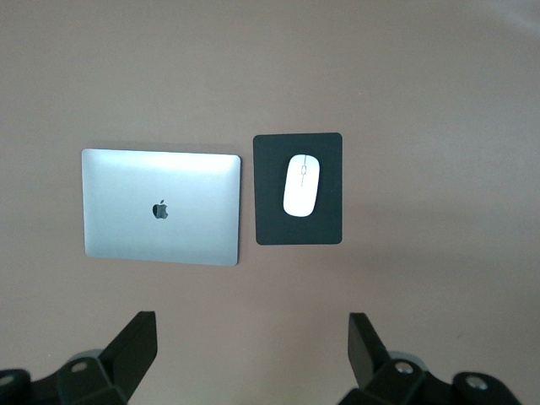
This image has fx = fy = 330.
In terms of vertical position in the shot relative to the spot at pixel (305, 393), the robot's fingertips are further up.
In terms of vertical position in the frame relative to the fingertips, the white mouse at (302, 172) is further up.
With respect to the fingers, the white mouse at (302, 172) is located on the right.
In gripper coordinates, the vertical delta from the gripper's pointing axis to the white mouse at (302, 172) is 85 millimeters up.
